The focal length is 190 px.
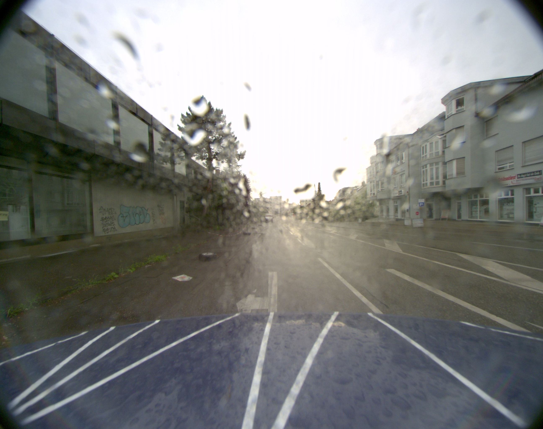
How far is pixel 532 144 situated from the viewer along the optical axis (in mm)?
12914

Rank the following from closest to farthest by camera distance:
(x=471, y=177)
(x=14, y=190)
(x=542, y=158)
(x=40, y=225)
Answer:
1. (x=14, y=190)
2. (x=40, y=225)
3. (x=542, y=158)
4. (x=471, y=177)

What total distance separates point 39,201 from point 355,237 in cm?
1658

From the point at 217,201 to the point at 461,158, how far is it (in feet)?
76.5

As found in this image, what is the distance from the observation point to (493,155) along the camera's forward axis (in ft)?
51.0

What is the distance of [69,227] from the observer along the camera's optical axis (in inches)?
367

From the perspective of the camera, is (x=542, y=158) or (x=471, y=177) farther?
(x=471, y=177)

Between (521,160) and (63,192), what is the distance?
28126 mm

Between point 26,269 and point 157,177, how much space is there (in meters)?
7.22

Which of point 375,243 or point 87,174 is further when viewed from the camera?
point 375,243

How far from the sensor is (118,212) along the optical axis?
1021cm

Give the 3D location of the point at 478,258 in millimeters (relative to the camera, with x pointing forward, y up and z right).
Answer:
(6425, -1410, 6949)

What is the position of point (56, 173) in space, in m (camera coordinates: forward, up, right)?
(8.86, 2.01, -10.03)

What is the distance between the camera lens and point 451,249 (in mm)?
8113

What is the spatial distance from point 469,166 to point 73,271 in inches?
1034

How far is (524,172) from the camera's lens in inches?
525

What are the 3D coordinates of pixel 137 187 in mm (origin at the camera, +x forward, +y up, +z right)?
(11778, 1776, -8323)

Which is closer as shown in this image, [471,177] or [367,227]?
[471,177]

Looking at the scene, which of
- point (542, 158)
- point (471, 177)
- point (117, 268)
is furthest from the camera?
point (471, 177)

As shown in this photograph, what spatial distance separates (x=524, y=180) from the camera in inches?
520

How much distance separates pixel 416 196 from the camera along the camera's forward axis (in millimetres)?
22058

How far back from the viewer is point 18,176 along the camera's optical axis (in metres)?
6.43

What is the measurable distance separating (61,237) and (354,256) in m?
13.2
